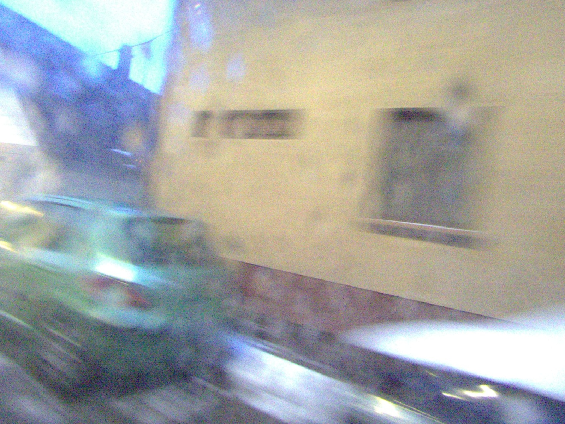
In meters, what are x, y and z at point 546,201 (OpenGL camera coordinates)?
(2.89, 0.11, -3.92)

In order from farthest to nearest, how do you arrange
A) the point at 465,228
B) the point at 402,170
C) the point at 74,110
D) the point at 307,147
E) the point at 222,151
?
the point at 74,110, the point at 222,151, the point at 307,147, the point at 402,170, the point at 465,228

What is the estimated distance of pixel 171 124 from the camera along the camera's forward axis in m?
6.45

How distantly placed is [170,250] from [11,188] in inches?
375

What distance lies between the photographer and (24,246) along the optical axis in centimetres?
328

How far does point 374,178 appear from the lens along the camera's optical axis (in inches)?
187

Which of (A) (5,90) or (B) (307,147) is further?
(A) (5,90)

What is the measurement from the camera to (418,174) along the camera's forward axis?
4710 mm

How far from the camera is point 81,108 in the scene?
39.6 ft

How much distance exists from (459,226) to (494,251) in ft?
1.55

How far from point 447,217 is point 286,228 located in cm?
217

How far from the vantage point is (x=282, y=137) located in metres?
5.45

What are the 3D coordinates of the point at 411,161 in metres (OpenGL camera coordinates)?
(1.72, 0.65, -4.75)

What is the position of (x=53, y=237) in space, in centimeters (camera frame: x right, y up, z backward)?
(-233, -25, -348)

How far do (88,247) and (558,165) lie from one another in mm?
4758

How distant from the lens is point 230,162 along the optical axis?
18.9 ft

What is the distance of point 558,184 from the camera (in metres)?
3.87

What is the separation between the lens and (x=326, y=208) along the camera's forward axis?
4997 mm

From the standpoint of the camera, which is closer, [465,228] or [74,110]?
[465,228]

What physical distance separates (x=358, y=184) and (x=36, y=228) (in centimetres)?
378

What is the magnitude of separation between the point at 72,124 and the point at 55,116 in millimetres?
628

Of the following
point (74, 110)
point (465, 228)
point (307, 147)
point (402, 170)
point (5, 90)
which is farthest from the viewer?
point (74, 110)

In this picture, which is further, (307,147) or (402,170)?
(307,147)
